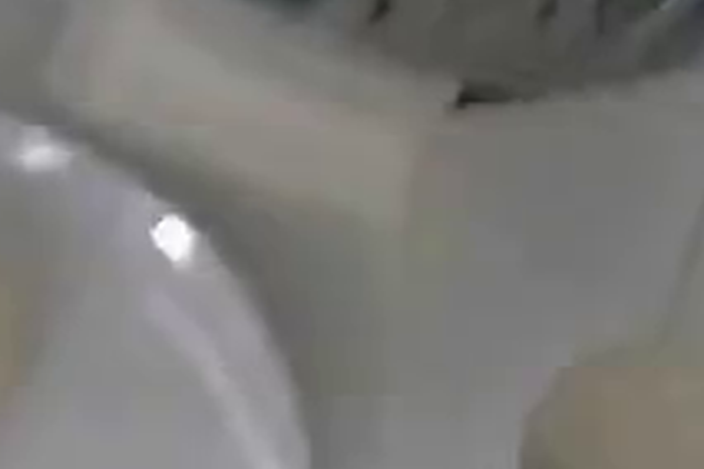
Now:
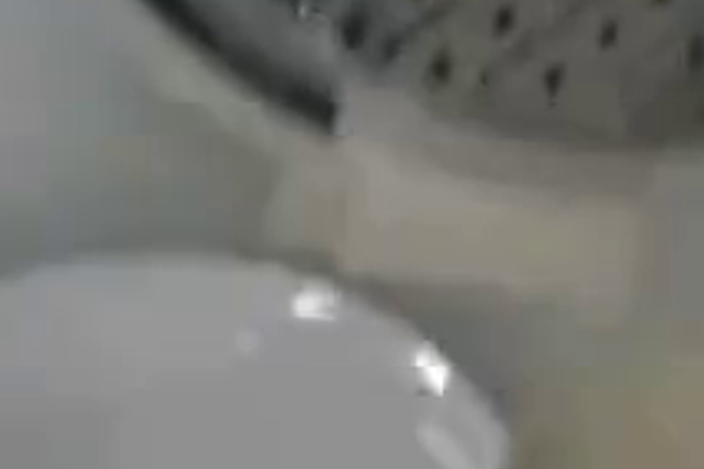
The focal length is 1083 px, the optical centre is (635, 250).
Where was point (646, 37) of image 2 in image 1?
out of view
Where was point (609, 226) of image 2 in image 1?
[447, 197]
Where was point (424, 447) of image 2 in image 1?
[191, 373]
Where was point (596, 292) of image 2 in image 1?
[418, 260]
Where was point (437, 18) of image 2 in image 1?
out of view
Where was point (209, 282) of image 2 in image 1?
out of view
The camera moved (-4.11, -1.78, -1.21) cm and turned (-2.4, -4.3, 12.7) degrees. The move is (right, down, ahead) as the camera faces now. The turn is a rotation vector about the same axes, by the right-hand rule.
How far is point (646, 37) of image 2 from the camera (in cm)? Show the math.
Match in image 1: out of view, so can't triangulate
Depth by eye ≈ 34.5 cm
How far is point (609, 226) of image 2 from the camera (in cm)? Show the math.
Match in image 1: (447, 197)
Lens distortion: small
With the camera's turn undone = (447, 197) rotated by (2.4, 4.3, -12.7) degrees = (517, 186)
Disparity in x = 517 − 609 = -92 px
Pixels from centre = 517 − 635 = -118 px
Depth = (focal length × move right − pixels from centre × move ahead) / disparity = (1083 × (-4.11) − (-118) × (-1.21)) / (-92) = (-4451.13 − 142.78) / (-92) = -4593.91 / (-92) = 49.9 cm
